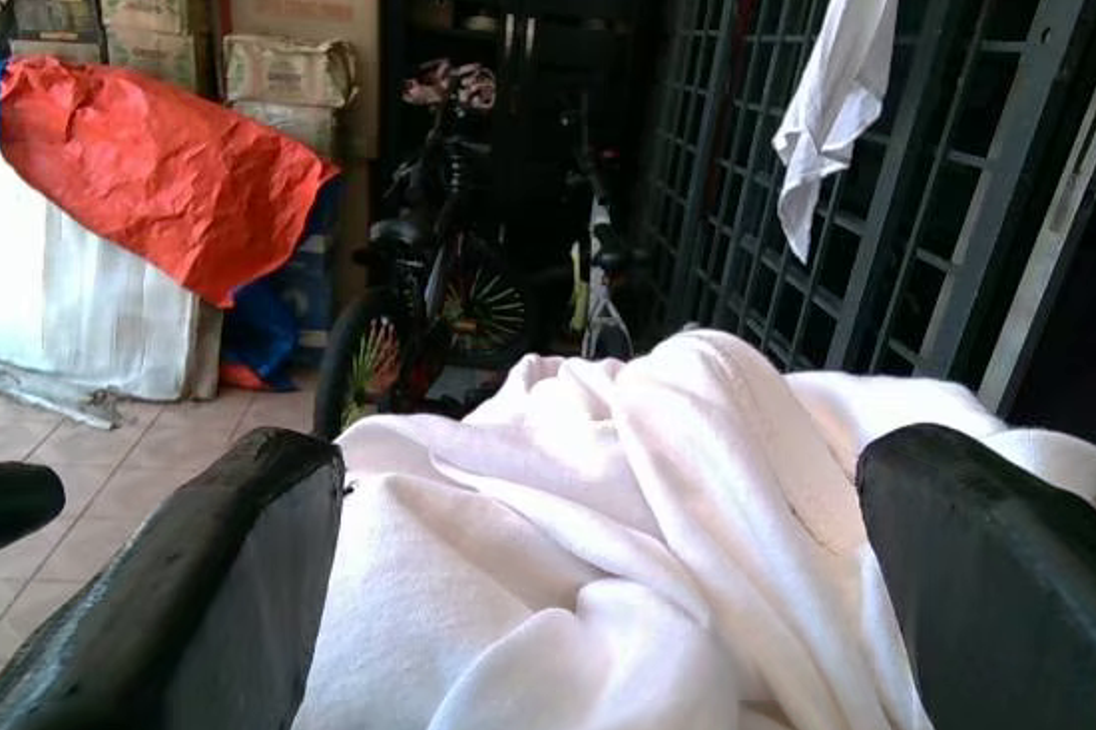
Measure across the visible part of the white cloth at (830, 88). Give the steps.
True size: about 10.9 cm
Edges: (802, 78), (881, 107)
Size in pixels = sqrt((881 - 802)^2 + (107 - 78)^2) = 84 px
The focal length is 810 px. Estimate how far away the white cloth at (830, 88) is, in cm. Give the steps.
Distance from the camera = focal length * true size / size in pixels = 810 * 10.9 / 84 = 105.1 cm
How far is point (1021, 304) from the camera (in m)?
1.051
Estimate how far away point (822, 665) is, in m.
0.135
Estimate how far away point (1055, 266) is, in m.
1.034
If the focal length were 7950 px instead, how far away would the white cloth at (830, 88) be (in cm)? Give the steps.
Distance from the camera = focal length * true size / size in pixels = 7950 * 10.9 / 84 = 1031.6 cm
